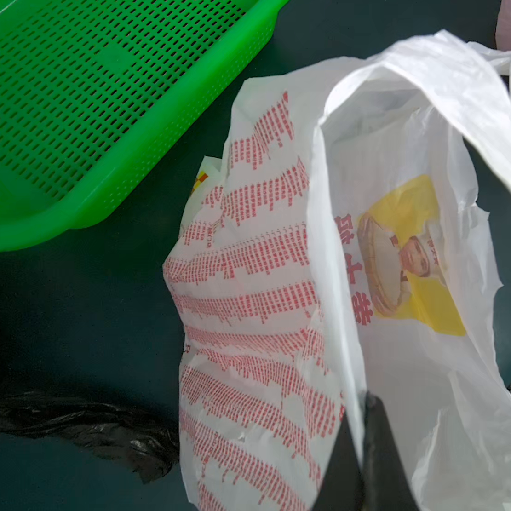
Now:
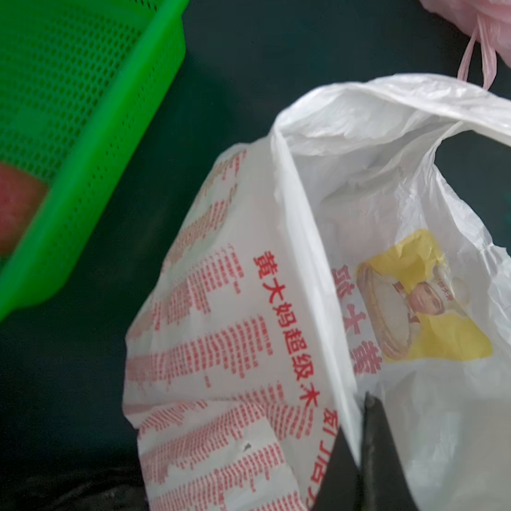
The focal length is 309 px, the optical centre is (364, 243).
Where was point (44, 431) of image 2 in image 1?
[51, 350]
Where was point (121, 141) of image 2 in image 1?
[197, 102]
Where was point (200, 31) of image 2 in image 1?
[289, 21]
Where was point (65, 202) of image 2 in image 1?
[139, 145]
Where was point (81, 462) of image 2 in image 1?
[76, 390]
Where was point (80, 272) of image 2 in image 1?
[124, 210]
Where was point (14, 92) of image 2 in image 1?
[110, 28]
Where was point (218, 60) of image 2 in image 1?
[299, 51]
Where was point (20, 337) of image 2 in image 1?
[54, 255]
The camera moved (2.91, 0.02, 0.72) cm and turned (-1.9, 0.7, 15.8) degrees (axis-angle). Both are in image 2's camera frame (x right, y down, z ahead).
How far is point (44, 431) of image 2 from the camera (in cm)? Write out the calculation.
Same point in image 1: (51, 350)
Lens distortion: small, but non-square pixels can throw off triangulation
Depth ≈ 25.6 cm
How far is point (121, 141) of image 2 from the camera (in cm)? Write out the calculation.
Same point in image 1: (197, 102)
Lens distortion: small, but non-square pixels can throw off triangulation
Depth ≈ 27.4 cm
